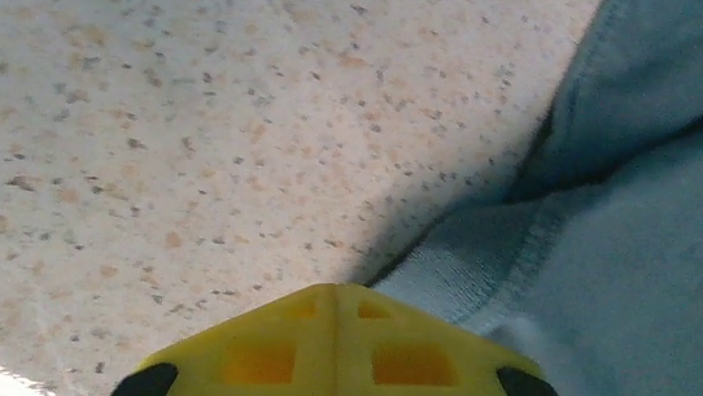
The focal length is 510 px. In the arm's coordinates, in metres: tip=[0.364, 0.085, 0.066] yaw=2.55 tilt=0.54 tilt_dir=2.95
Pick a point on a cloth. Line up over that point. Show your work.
Cloth: at (570, 270)
Spot straight below the gripper: (240, 203)
Error right in the picture: about 0.100 m
Error up in the picture: about -0.033 m
Picture right, in the arm's axes = (cos(yaw), sin(yaw)) = (cos(2.55), sin(2.55)) = (-0.830, 0.558)
Picture up, in the arm's axes = (-sin(yaw), cos(yaw)) = (-0.558, -0.830)
Move = error right * picture right + error up * picture up = 0.100 * (-0.830, 0.558) + (-0.033) * (-0.558, -0.830) = (-0.065, 0.083) m
New position = tip + move = (0.364, 0.085) + (-0.065, 0.083) = (0.299, 0.168) m
Distance to move = sqrt((-0.065)^2 + 0.083^2) = 0.105 m
Lined up to begin with (within 0.02 m)? 0.105 >= 0.02, so no
